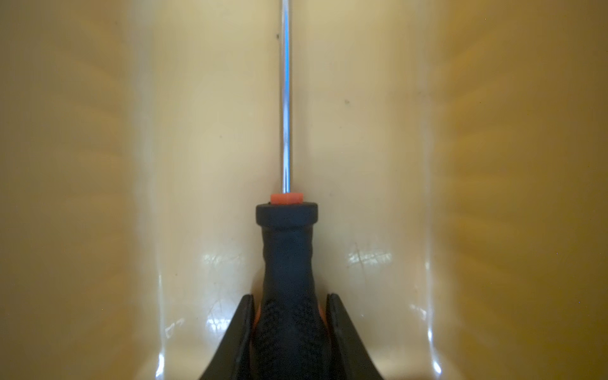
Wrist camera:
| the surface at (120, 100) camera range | 9.4 cm |
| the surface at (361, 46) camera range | 10.0 cm |
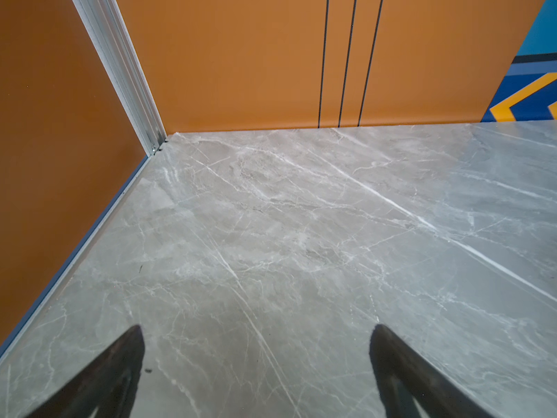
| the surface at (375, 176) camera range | 33.6 cm |
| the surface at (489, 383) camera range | 17.7 cm |
